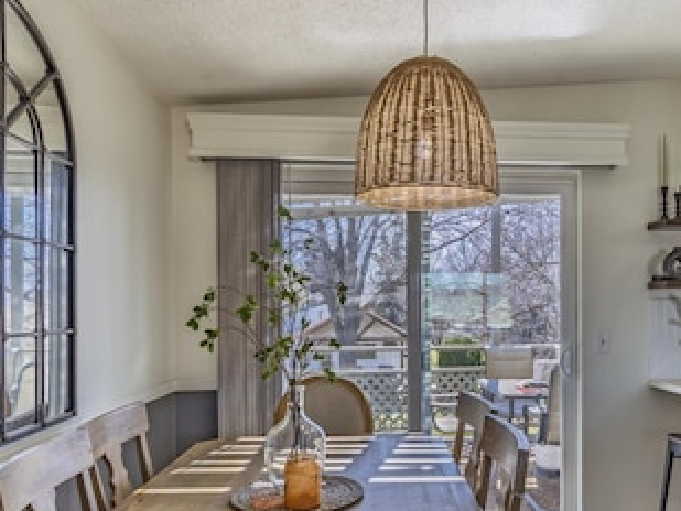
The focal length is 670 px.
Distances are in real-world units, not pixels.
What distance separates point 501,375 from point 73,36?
2.44m

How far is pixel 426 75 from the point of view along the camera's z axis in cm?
193

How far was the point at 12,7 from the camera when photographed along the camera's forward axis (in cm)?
206

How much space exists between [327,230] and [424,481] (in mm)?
1766

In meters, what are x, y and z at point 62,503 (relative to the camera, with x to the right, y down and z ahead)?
(-0.91, 0.83, 2.28)

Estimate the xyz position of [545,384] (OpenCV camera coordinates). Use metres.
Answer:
(1.12, 0.70, 3.47)

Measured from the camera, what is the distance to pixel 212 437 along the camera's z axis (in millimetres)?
3447

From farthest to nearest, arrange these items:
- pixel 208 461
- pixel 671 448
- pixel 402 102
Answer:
pixel 671 448 > pixel 208 461 > pixel 402 102

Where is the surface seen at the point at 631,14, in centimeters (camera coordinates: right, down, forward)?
(119, -97, 266)

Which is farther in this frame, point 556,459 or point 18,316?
point 556,459

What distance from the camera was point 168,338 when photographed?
343 centimetres

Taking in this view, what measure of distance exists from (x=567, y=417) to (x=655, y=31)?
195cm

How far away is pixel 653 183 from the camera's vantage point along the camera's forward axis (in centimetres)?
347

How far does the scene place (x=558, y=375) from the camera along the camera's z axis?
11.3ft

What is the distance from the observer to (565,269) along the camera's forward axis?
11.4 ft

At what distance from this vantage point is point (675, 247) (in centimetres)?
341

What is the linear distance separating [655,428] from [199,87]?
292cm

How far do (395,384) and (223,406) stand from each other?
88 centimetres

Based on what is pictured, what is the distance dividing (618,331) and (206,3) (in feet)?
8.18

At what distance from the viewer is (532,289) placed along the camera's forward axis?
3476 mm

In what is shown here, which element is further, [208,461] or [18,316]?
[208,461]

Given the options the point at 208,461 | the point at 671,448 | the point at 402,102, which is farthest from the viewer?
the point at 671,448
